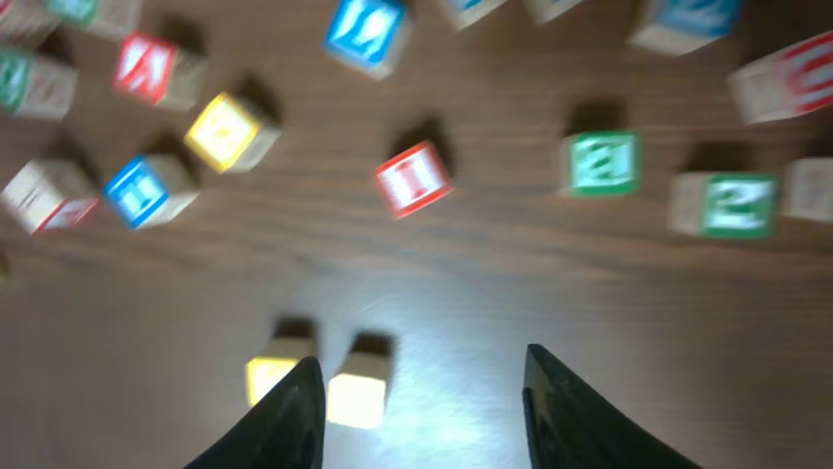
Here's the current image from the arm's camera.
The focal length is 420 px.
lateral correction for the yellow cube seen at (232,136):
Left
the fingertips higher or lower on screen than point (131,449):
Higher
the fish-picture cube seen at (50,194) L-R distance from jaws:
22 centimetres left
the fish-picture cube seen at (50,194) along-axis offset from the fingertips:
16 centimetres
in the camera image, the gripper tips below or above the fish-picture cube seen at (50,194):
Below
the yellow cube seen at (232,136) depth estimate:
23 centimetres
